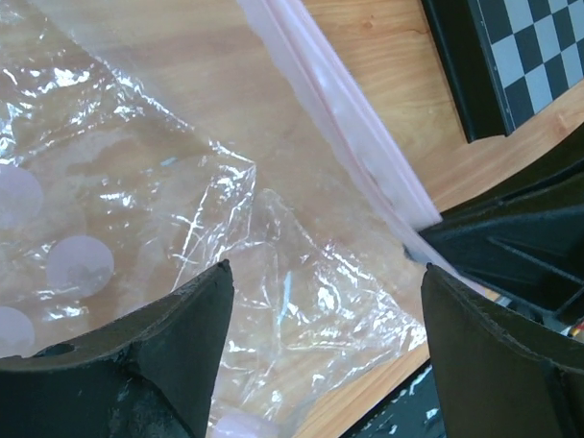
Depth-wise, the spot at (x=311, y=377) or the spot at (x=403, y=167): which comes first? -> spot at (x=403, y=167)
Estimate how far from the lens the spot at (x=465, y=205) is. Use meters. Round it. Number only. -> 0.18
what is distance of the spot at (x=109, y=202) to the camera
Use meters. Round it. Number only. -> 0.21
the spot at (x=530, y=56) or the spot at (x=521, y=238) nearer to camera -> spot at (x=521, y=238)
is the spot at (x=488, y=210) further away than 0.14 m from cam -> Yes
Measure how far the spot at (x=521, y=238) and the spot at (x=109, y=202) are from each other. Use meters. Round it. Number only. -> 0.19
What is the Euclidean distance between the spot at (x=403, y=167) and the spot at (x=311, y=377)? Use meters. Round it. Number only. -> 0.16
